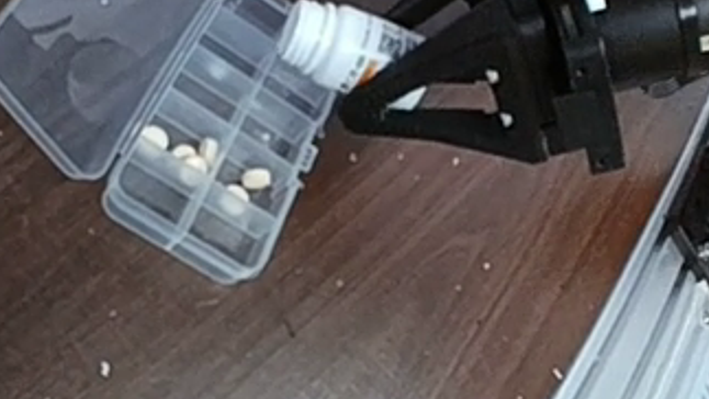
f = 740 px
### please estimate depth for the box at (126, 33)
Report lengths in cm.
roughly 27 cm

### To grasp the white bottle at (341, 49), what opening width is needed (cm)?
roughly 4 cm

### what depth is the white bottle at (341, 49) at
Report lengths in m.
roughly 0.27 m

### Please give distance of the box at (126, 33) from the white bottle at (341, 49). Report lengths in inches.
roughly 3 in

